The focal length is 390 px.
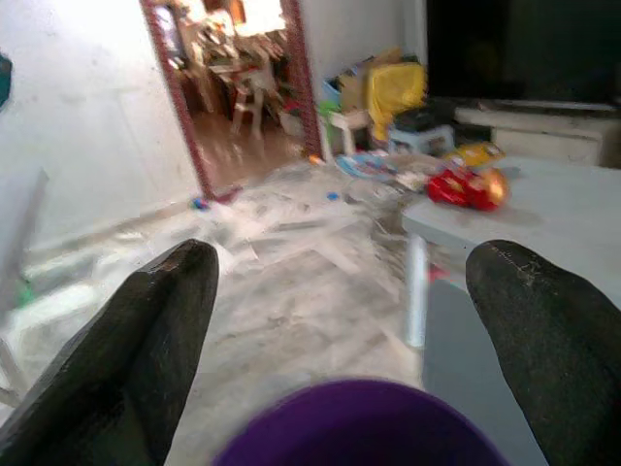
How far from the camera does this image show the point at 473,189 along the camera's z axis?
91.8 cm

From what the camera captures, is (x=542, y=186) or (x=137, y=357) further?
(x=542, y=186)

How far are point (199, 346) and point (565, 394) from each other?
76 mm

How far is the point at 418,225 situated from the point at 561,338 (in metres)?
0.92

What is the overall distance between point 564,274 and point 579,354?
0.058 feet

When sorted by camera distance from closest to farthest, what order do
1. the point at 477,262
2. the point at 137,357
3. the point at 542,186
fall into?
the point at 137,357, the point at 477,262, the point at 542,186

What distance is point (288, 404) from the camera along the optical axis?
15.12 inches

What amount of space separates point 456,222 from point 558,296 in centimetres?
89.4

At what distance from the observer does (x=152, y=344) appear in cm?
6.4

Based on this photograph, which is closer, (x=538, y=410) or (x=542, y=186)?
(x=538, y=410)

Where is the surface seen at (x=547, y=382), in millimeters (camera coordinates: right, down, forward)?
(44, 27, 73)

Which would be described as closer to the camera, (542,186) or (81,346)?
(81,346)

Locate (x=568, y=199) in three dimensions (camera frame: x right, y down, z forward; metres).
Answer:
(0.599, -0.079, 0.911)

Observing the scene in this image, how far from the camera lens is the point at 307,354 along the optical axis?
1234 mm

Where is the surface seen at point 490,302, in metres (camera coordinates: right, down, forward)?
(0.042, 0.016, 0.091)

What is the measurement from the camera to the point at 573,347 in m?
0.07

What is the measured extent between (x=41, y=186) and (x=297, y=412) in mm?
851

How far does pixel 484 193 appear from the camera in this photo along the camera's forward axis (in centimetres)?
90.3

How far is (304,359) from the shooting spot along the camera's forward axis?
1221mm

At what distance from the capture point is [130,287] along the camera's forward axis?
0.237ft

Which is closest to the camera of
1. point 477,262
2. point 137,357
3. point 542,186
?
point 137,357

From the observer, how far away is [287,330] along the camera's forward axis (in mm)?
1348

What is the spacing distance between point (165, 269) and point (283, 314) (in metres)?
1.38
